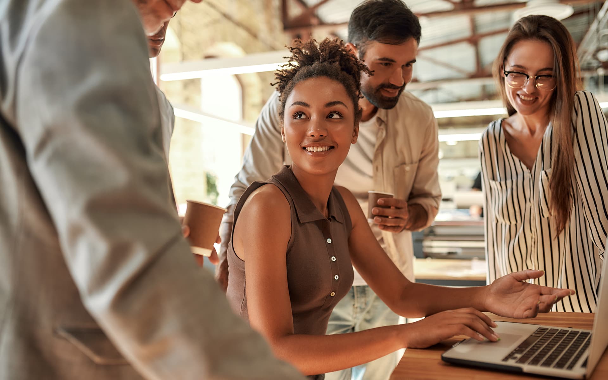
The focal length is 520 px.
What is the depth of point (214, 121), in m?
2.523
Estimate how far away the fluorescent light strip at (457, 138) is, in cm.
395.1
